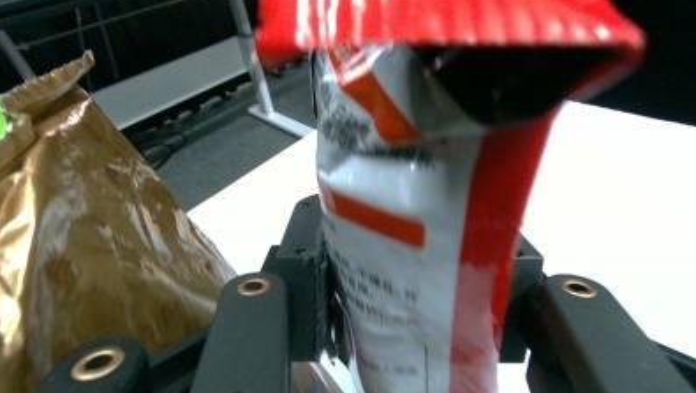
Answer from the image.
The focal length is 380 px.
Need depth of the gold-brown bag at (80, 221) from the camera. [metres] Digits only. 0.071
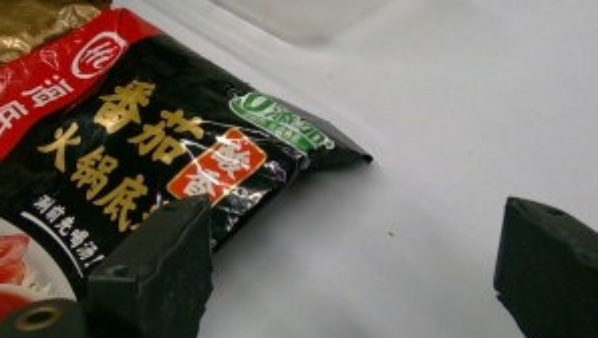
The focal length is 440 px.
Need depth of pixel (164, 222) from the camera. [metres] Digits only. 0.086
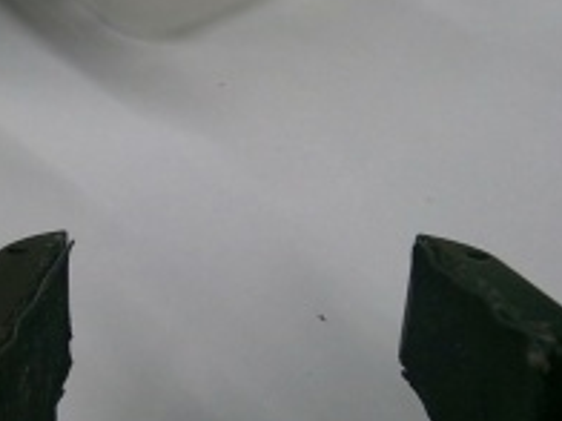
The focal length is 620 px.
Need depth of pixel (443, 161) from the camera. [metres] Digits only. 0.212
